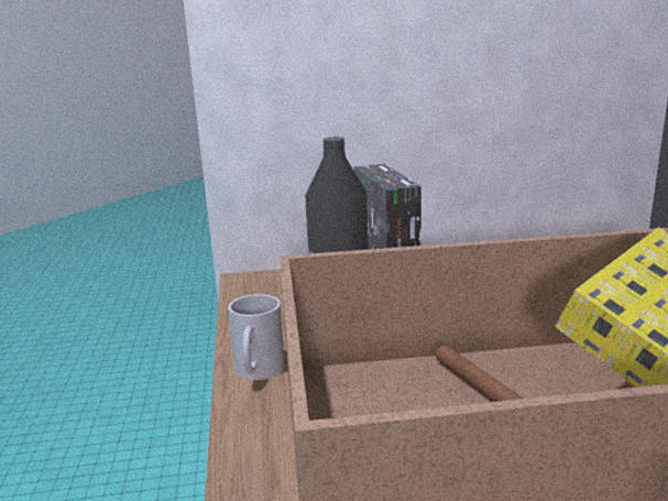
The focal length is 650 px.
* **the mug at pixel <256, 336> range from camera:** 35 in.
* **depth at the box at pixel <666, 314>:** 27 in.
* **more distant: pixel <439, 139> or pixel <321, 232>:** Pixel <439, 139>.
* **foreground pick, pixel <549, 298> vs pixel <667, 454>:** Pixel <667, 454>.
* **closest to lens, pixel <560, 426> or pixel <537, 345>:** Pixel <560, 426>.
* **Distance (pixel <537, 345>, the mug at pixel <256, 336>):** 16 in.
